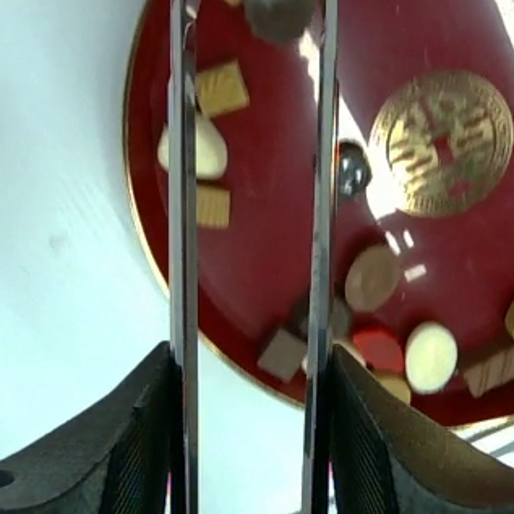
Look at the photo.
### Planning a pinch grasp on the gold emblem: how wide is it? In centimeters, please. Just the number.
6.3

